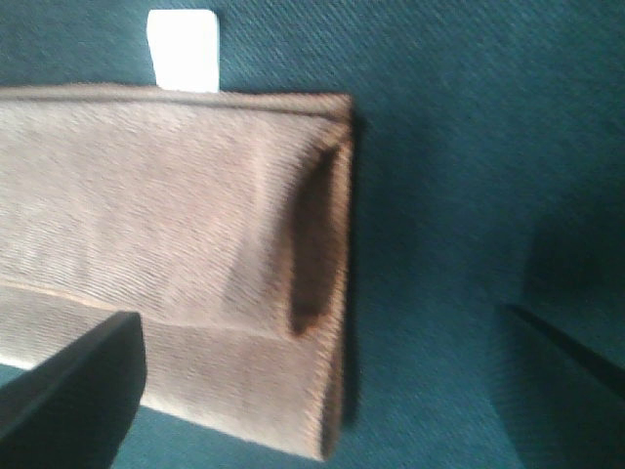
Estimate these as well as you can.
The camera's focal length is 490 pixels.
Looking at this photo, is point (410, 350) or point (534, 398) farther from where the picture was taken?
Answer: point (410, 350)
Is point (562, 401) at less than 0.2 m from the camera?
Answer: yep
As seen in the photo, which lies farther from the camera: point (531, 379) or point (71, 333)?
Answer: point (71, 333)
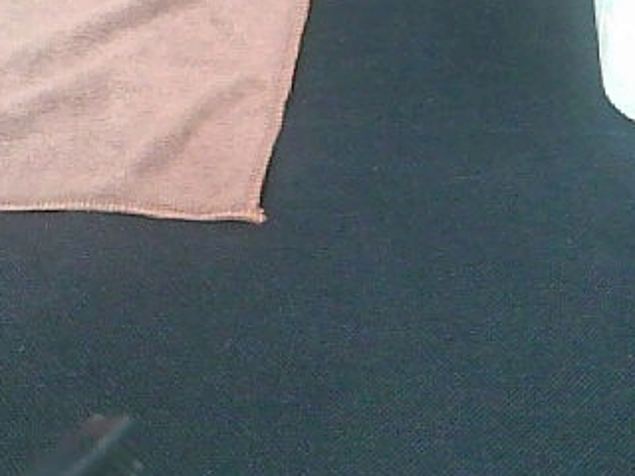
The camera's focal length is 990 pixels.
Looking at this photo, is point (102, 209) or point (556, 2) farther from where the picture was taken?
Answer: point (556, 2)
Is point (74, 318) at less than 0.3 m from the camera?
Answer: nope
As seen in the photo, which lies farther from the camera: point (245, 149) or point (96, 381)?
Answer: point (245, 149)
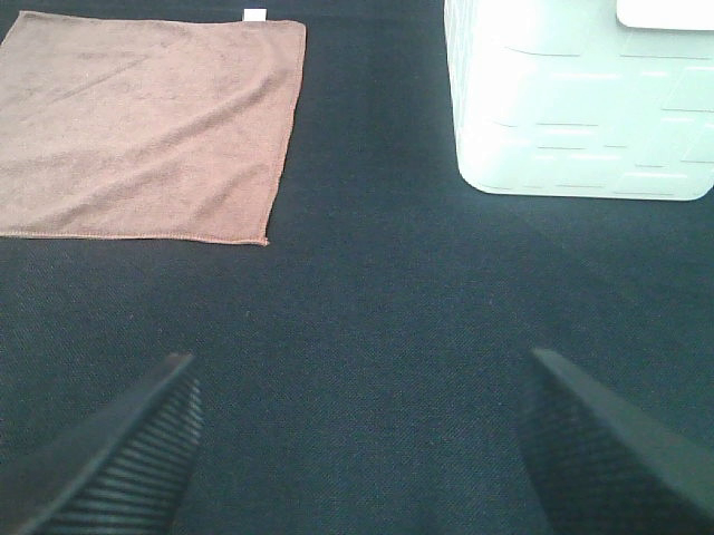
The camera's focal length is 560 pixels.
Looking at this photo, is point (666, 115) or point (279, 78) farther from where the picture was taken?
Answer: point (279, 78)
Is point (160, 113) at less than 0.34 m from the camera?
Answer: nope
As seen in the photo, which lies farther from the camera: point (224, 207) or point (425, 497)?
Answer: point (224, 207)
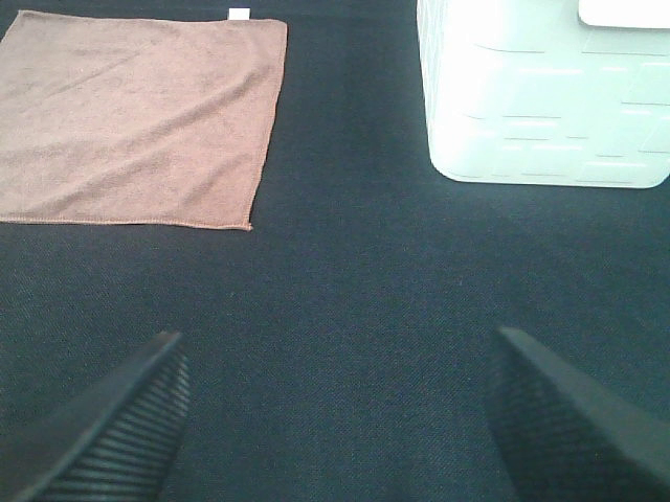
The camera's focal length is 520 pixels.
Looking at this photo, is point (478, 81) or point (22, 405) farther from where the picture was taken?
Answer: point (478, 81)
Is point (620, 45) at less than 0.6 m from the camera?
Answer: yep
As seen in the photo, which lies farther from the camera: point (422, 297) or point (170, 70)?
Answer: point (170, 70)
